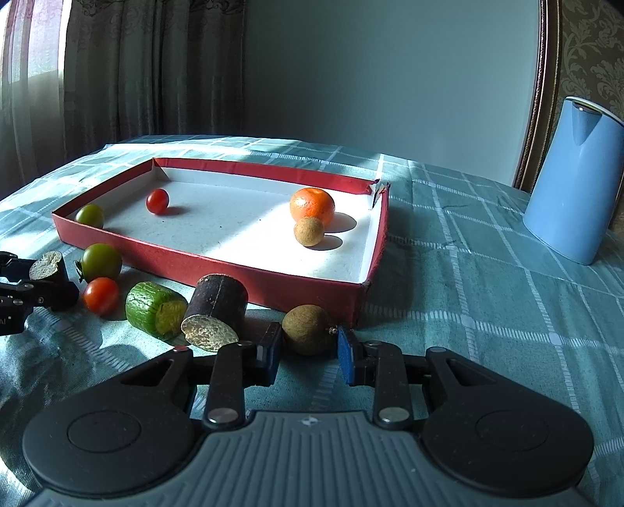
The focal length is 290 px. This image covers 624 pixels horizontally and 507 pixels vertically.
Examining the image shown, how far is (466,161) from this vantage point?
0.906m

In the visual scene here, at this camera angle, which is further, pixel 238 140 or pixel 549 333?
pixel 238 140

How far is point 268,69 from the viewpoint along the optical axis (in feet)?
3.622

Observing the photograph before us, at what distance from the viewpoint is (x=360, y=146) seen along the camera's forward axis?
1096mm

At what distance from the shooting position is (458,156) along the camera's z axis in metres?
0.915

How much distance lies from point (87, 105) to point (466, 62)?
132.9cm

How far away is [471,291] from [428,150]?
3.023 feet

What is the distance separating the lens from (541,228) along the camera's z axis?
1.077 feet

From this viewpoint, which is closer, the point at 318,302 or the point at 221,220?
the point at 318,302

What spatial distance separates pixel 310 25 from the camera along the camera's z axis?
0.919 m

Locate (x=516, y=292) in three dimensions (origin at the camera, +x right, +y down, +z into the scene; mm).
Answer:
(192, 29, 219)

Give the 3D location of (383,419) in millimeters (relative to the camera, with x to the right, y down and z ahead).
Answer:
(16, 34, 55)

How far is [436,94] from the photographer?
84.8 cm

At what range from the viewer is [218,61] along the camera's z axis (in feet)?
3.393

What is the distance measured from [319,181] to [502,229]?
257 mm

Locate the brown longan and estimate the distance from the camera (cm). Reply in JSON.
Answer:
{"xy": [308, 328], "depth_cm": 13.7}

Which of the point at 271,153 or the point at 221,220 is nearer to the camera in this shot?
the point at 221,220

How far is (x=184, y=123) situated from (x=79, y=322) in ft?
3.513
